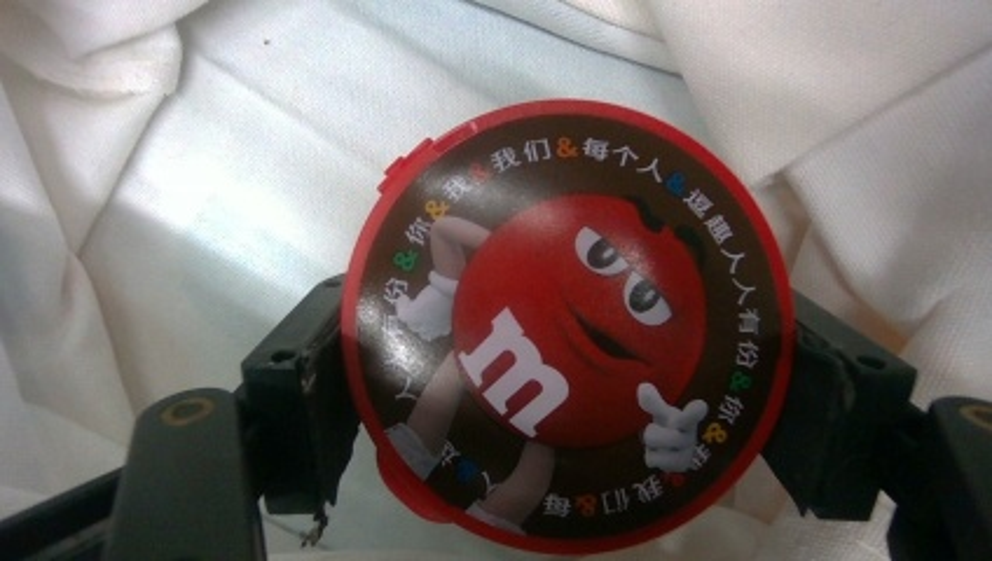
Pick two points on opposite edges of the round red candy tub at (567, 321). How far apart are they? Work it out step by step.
True size ≈ 6.8 cm
Edge pixels: (342, 327), (791, 327)
Size in pixels = 791 − 342 = 449 px
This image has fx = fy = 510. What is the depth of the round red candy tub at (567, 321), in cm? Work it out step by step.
Distance from the camera = focal length × true size ÷ size in pixels = 510 × 6.8 ÷ 449 = 7.7 cm
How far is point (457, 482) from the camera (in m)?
0.077
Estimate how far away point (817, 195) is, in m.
0.110
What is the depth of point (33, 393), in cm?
11.9
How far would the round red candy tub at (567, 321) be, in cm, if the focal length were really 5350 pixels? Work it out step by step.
Distance from the camera = focal length × true size ÷ size in pixels = 5350 × 6.8 ÷ 449 = 81.0 cm
